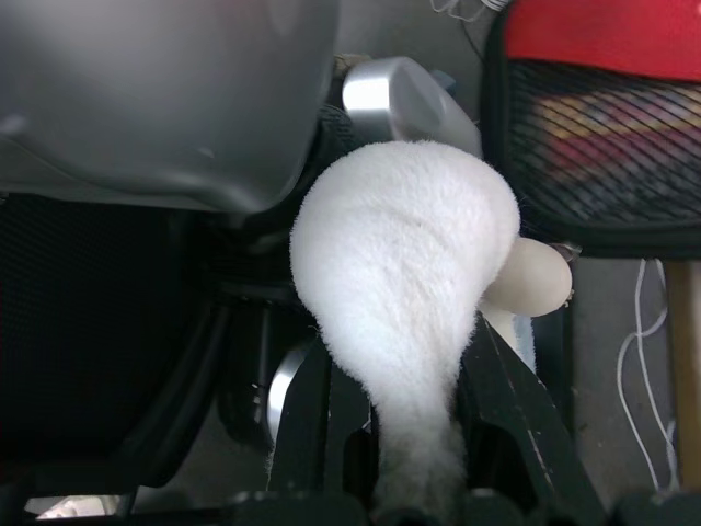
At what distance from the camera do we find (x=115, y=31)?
0.302 ft

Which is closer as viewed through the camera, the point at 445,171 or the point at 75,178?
the point at 445,171

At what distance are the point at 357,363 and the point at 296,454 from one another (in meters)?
0.015

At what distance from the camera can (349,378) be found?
67 millimetres

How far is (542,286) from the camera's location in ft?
0.351

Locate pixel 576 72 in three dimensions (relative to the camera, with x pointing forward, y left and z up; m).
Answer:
(0.211, -0.114, 0.094)

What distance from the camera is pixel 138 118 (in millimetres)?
104

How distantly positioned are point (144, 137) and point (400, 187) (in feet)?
0.234

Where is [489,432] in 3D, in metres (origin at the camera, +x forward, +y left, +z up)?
(0.061, -0.021, -0.024)

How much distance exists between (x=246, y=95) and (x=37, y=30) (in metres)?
0.050

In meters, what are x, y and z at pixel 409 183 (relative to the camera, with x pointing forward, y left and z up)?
(0.077, -0.011, 0.014)

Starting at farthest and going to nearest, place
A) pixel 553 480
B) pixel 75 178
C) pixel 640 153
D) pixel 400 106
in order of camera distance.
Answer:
pixel 400 106, pixel 640 153, pixel 75 178, pixel 553 480

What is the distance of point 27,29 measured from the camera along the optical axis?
83 millimetres

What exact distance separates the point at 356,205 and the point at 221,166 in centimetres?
7.0

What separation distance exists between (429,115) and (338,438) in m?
0.287

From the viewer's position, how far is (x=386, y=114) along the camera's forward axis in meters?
0.277

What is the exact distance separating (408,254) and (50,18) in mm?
84

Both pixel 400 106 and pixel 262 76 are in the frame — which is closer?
pixel 262 76

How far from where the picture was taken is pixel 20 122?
9.3 centimetres

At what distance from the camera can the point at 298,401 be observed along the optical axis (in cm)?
6.6

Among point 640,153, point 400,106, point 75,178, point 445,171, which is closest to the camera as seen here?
point 445,171

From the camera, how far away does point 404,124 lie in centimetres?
28.8

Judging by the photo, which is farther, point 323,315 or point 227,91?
point 227,91
